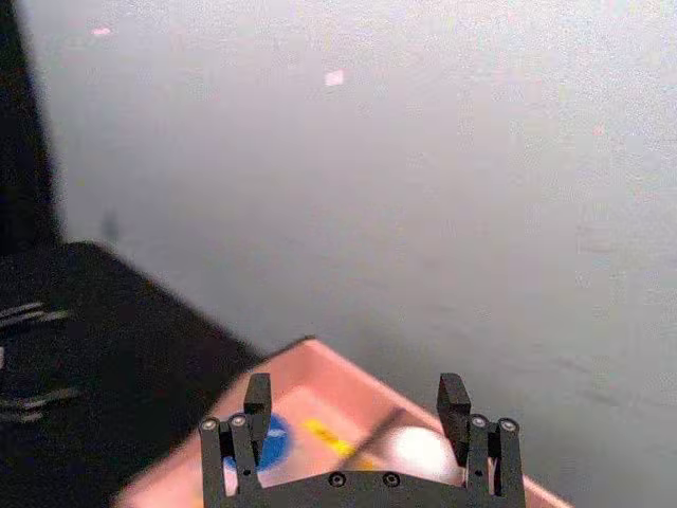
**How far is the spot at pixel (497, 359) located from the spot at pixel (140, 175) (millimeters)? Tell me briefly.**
Straight-line distance, the spot at pixel (497, 359) to the spot at pixel (140, 175): 571 millimeters.

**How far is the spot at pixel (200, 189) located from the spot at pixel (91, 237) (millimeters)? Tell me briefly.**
Straight-line distance, the spot at pixel (200, 189) to the spot at pixel (91, 237): 411 millimeters.

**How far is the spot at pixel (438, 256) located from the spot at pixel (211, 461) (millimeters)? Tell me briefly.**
Straight-line distance, the spot at pixel (438, 256) to the spot at pixel (211, 461): 286 millimeters.

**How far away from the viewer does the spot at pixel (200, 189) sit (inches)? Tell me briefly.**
In this image, the depth of the spot at pixel (200, 189) is roughly 22.0 inches.

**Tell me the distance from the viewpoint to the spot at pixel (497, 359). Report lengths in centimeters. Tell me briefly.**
The estimated depth of the spot at pixel (497, 359) from the camera is 36.4 centimeters.

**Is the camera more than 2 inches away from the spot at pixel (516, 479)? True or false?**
true

